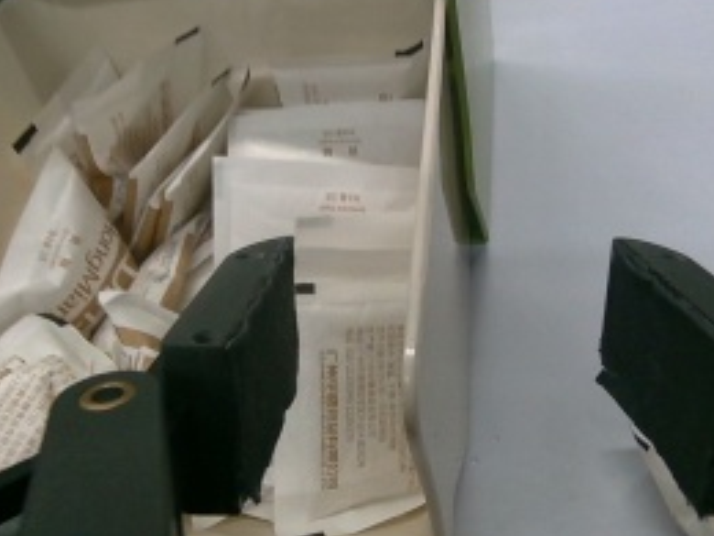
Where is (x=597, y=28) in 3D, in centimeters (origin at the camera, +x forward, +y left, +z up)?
(29.1, -12.3, 12.2)

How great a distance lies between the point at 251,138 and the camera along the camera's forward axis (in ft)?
0.594

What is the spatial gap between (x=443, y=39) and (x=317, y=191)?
0.055m

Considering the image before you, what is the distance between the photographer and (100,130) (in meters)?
0.174

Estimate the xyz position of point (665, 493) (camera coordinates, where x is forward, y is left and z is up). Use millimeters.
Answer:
(156, -84, -61)

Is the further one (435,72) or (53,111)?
(53,111)

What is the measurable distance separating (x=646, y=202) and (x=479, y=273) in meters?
0.072

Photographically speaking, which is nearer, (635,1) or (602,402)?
(602,402)

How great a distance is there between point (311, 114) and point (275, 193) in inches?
1.48

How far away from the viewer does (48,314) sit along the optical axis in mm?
171

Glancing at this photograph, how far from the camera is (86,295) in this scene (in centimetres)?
18.1

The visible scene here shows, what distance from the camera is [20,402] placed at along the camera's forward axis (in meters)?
0.146

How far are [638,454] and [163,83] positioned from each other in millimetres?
183

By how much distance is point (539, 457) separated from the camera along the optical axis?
0.593 ft

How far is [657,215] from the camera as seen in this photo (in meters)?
0.219

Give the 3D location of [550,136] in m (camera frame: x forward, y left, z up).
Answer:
(0.256, -0.086, 0.058)

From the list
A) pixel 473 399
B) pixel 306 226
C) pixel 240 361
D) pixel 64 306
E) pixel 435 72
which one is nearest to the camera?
pixel 240 361

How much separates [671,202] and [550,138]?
0.059 meters

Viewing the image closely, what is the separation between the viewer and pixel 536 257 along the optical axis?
0.728 ft

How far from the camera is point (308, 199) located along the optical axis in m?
0.162

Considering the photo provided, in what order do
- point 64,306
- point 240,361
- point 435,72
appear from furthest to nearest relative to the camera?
point 64,306 > point 435,72 > point 240,361

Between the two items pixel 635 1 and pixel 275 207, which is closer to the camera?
pixel 275 207

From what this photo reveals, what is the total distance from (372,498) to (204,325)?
9.5 centimetres
